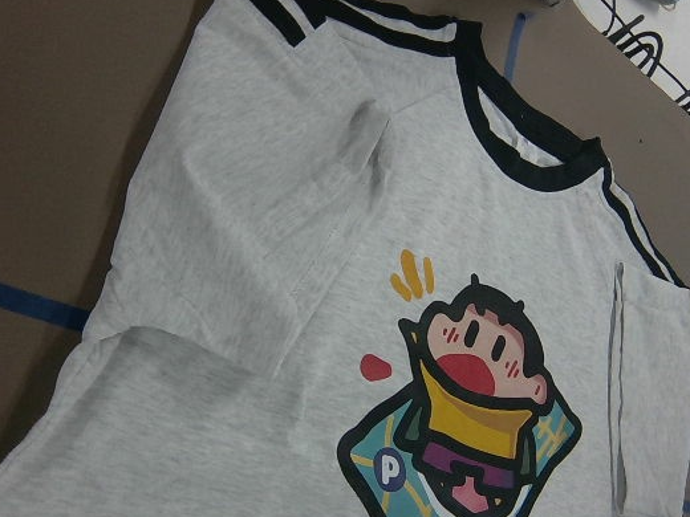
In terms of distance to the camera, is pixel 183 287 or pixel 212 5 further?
pixel 212 5

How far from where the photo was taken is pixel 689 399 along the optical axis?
0.548m

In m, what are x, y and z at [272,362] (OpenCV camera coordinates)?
(-0.034, 0.049, 0.292)

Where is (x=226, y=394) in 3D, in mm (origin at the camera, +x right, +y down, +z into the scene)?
(-60, 69, 314)

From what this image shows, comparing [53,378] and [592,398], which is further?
[592,398]

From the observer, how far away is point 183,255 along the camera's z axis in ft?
0.972

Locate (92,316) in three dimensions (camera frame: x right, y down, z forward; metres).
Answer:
(-0.111, 0.026, 0.275)

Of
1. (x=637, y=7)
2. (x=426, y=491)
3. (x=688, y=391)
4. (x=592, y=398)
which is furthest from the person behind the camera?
(x=637, y=7)

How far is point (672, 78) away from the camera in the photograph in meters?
0.852

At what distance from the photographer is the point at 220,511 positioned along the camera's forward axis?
302 millimetres

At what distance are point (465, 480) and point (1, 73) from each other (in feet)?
1.126

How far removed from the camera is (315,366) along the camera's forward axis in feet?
1.136

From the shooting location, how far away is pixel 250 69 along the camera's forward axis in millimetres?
349

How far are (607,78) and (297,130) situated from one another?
1.175ft

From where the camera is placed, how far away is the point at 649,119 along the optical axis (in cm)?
61.1

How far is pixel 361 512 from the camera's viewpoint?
0.347 metres

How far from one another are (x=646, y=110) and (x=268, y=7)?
426mm

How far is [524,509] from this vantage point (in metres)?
0.422

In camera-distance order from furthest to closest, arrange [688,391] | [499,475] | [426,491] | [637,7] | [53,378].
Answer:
[637,7] > [688,391] > [499,475] > [426,491] > [53,378]

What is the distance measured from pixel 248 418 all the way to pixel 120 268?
0.101 meters

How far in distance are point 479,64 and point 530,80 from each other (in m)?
0.065

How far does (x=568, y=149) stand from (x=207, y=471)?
1.266 feet

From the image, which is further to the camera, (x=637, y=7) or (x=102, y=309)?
(x=637, y=7)
